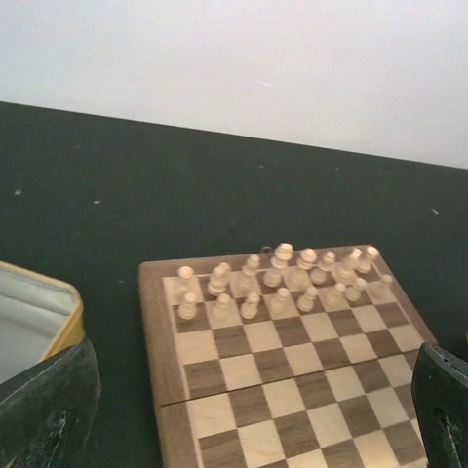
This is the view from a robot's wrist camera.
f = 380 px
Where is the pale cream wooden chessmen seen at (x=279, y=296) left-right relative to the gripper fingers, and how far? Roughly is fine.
2 centimeters right
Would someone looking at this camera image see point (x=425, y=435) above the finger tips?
no
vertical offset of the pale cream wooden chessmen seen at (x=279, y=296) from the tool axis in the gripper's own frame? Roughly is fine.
13 centimeters down
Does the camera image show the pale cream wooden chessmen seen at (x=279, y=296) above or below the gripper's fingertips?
above
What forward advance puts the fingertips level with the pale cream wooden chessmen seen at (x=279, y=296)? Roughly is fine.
23 centimeters
